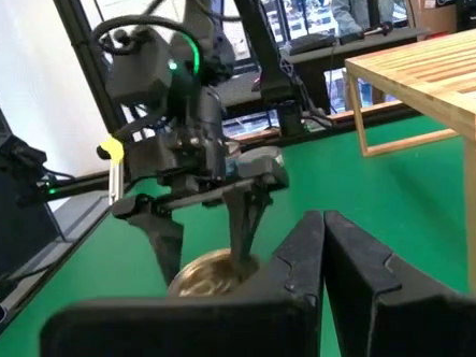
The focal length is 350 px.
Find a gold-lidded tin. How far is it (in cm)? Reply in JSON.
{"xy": [207, 277], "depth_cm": 31.2}
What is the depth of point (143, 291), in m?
0.395
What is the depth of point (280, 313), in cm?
3.4
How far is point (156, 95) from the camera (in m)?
0.307
